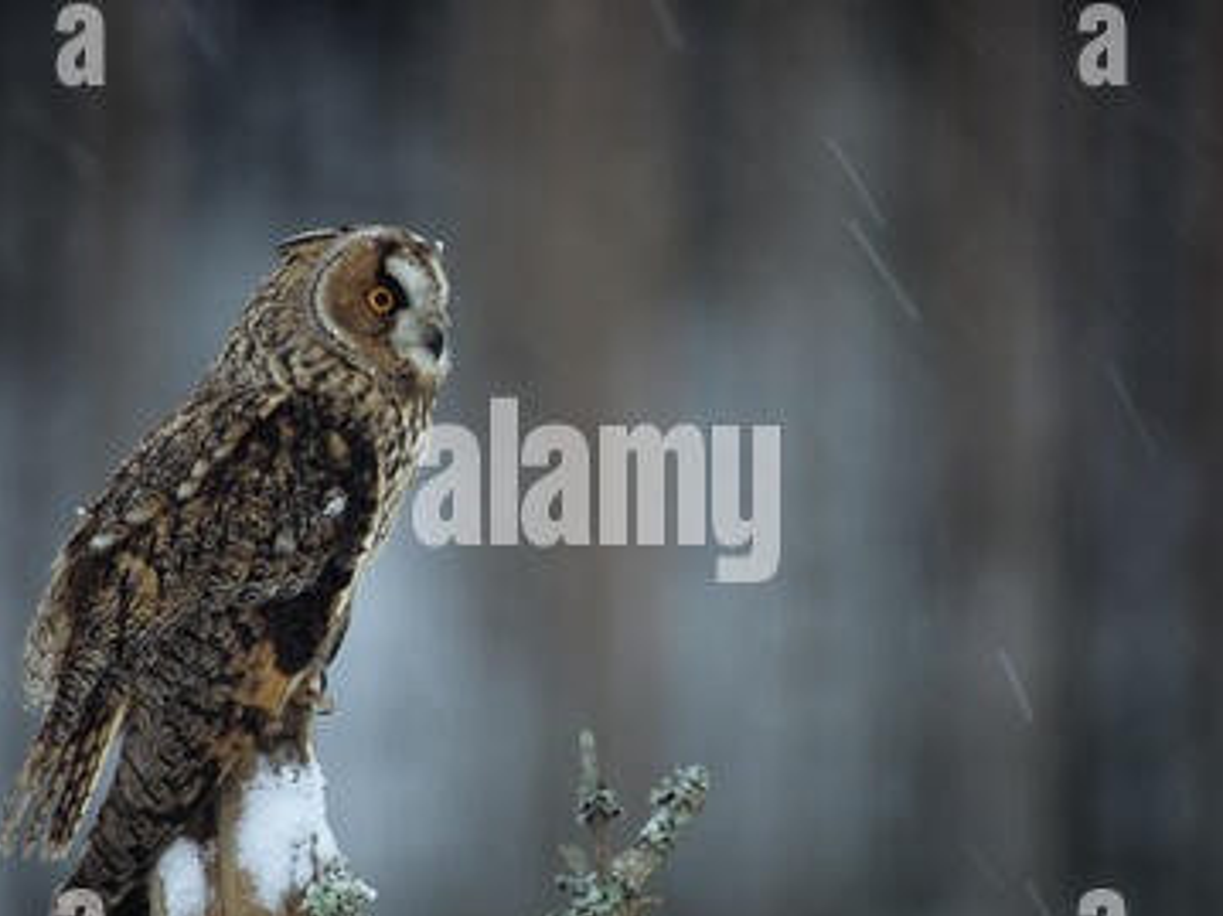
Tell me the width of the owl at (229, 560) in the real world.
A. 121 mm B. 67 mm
A.
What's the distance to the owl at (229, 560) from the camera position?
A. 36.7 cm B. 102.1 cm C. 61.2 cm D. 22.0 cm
B.
